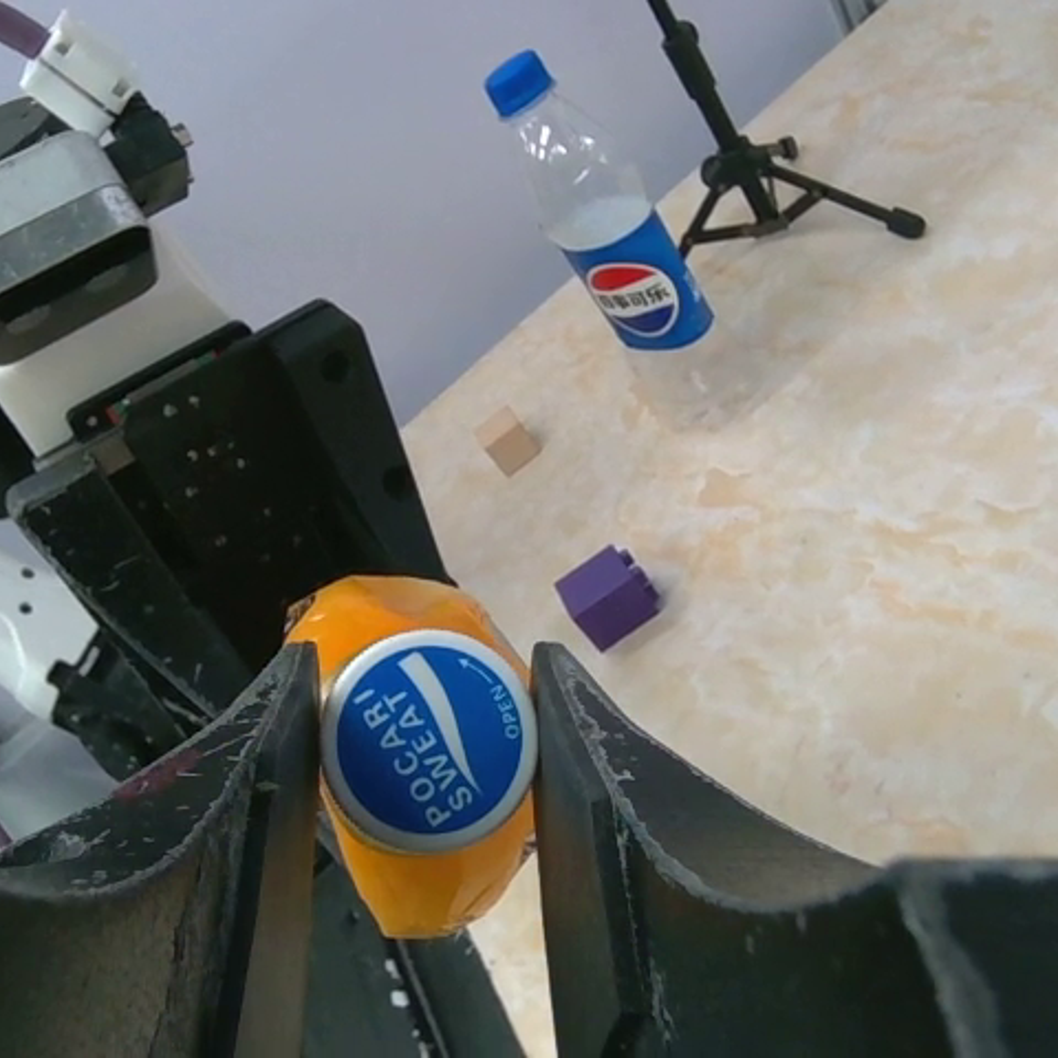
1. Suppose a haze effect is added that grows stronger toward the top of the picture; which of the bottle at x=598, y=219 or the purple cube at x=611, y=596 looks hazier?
the bottle
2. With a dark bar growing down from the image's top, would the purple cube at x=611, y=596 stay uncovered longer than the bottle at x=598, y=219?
yes
